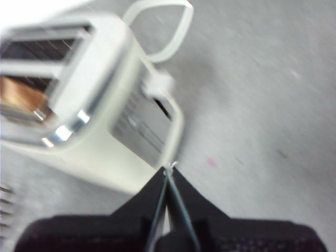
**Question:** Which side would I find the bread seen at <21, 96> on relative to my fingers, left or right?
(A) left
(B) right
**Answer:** (A)

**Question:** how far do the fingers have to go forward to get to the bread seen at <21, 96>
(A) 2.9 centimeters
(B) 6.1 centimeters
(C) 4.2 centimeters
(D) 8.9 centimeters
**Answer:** (D)

